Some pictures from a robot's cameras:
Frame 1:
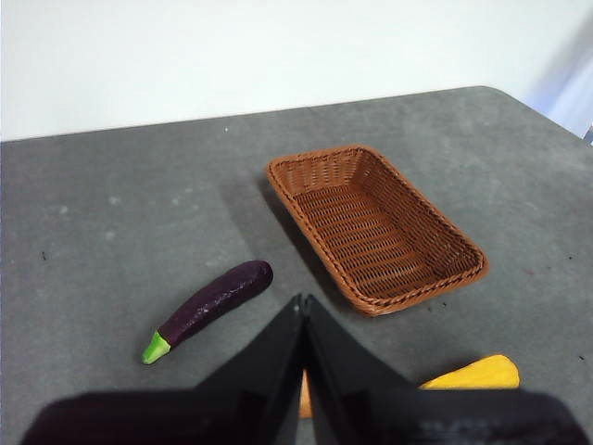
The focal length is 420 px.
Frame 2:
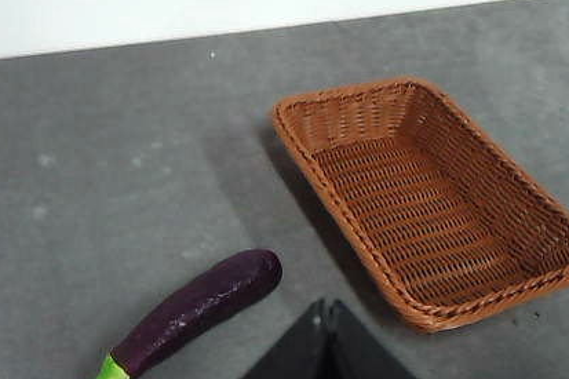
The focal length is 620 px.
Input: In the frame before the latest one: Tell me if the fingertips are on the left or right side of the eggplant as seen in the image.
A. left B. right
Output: B
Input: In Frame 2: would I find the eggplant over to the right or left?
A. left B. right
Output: A
